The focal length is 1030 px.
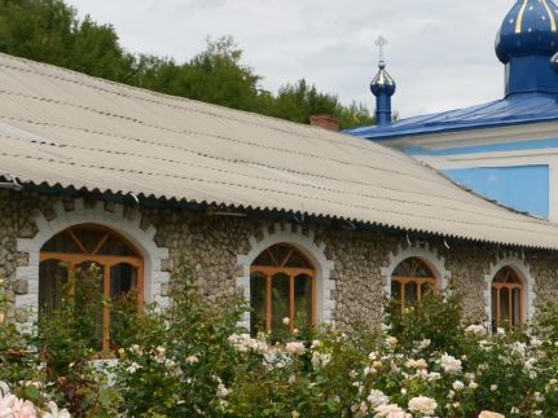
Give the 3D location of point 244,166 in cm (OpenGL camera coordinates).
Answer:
(-48, 61, -1497)

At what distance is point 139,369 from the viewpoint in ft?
21.4

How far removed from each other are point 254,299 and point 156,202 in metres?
2.23

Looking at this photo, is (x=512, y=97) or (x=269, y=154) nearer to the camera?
(x=269, y=154)

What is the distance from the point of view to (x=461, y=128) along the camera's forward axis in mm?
25389

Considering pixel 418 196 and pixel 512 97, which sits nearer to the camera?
pixel 418 196

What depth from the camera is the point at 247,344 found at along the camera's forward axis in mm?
7013

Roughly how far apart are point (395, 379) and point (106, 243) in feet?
16.0

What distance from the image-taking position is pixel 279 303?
12.6 m

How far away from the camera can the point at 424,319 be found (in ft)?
33.2

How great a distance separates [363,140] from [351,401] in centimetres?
1871

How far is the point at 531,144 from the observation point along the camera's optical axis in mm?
24434

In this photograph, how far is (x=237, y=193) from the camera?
469 inches

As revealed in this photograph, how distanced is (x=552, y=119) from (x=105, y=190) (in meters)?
16.2

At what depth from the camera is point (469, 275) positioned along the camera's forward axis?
51.5 feet

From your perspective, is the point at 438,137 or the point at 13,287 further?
the point at 438,137

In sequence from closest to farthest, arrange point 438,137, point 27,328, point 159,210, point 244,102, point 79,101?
point 27,328
point 159,210
point 79,101
point 438,137
point 244,102

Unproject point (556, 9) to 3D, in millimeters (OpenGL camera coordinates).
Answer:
(7893, 5686, -28750)

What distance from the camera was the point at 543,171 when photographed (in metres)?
24.1

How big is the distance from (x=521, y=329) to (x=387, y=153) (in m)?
13.5

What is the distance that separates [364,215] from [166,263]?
3.36 metres

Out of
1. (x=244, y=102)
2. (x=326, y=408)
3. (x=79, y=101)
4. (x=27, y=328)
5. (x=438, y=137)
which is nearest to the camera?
(x=326, y=408)

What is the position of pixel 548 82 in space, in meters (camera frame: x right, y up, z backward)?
(7.59, 3.58, -28.43)
